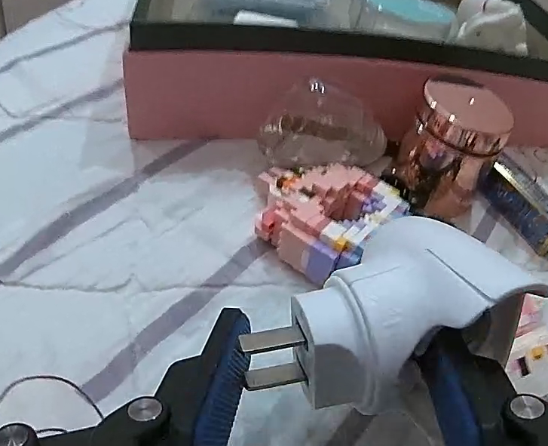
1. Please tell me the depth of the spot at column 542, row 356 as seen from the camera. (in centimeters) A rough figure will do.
It's roughly 13 cm from the lens.
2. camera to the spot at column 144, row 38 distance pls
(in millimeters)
Estimated at 175 mm.
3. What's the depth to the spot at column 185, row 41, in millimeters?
Roughly 178 mm.
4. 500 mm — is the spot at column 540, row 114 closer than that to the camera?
Yes.
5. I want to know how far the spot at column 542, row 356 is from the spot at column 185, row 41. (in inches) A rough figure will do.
Around 7 in.
